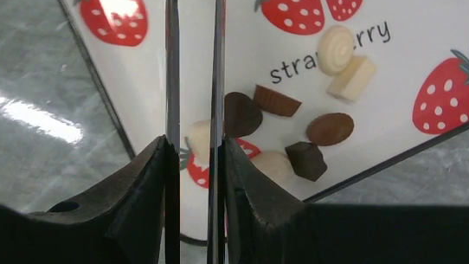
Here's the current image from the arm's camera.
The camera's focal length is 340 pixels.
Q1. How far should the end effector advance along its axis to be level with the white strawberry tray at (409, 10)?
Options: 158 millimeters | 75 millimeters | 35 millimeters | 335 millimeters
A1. 158 millimeters

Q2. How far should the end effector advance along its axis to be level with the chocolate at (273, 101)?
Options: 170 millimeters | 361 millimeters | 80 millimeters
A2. 80 millimeters

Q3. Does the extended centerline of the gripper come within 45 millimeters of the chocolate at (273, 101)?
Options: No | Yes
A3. No

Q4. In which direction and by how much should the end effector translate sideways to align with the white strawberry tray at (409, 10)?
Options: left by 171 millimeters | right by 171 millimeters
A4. right by 171 millimeters

